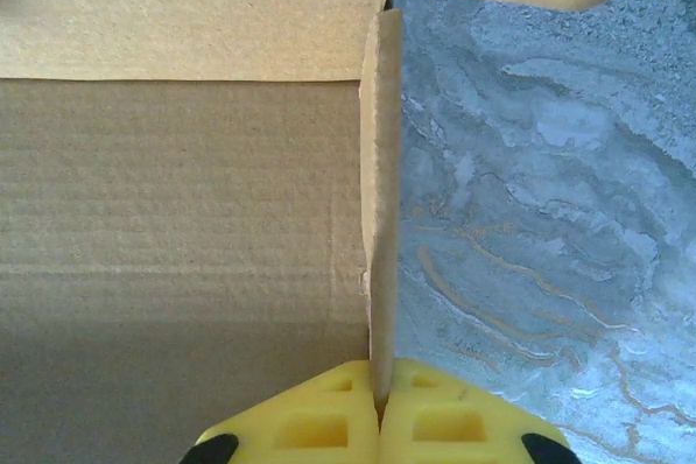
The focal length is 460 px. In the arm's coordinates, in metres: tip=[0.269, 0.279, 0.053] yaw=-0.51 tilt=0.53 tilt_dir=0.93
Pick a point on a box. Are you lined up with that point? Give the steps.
Box: pixel (201, 86)
Where the gripper would land: (370, 352)
Gap right in the image ≈ -0.045 m
Gap up in the image ≈ 0.072 m
Image right, in the arm's axes = (cos(yaw), sin(yaw)) = (cos(-0.51), sin(-0.51)) = (0.873, -0.488)
Image up, in the arm's axes = (-sin(yaw), cos(yaw)) = (0.488, 0.873)
Move = gap right * image right + gap up * image up = -0.045 * (0.873, -0.488) + 0.072 * (0.488, 0.873) = (-0.004, 0.085) m
Target = tip + move = (0.269, 0.279) + (-0.004, 0.085) = (0.265, 0.364) m
Length of the move = sqrt((-0.004)^2 + 0.085^2) = 0.085 m
Lined up (within 0.02 m)? 0.085 >= 0.02, so no
